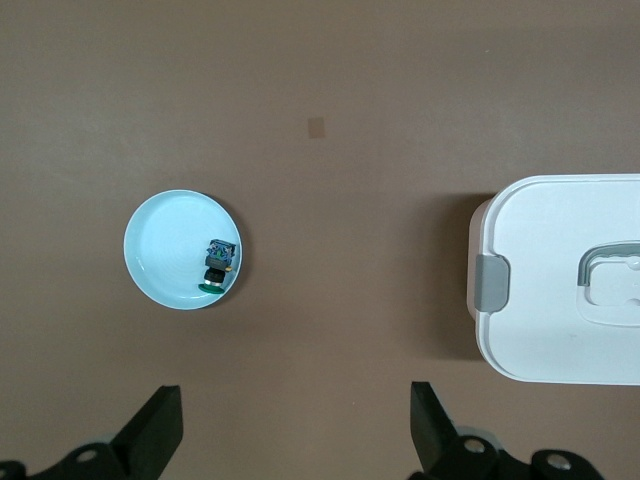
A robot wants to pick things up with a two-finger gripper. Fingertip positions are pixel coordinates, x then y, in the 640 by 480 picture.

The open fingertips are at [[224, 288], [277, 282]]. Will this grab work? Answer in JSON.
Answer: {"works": false, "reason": "finger_hits_object"}

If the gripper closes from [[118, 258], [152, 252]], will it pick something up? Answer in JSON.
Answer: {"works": true}

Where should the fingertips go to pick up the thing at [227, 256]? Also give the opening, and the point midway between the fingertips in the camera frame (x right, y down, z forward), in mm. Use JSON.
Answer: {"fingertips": [[200, 258], [249, 277]], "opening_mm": 81, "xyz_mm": [-152, 36, 599]}

